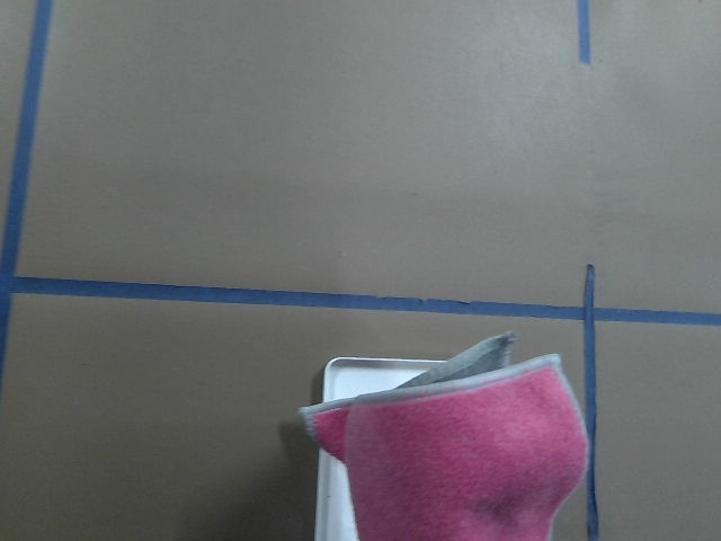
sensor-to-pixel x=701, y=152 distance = 44.6 centimetres
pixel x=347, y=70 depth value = 38.5 centimetres
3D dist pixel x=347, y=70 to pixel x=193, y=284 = 19.0 centimetres
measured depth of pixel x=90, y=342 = 32.5 centimetres
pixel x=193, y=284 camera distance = 34.3 centimetres
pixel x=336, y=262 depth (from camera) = 36.5 centimetres
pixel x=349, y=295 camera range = 36.4 centimetres
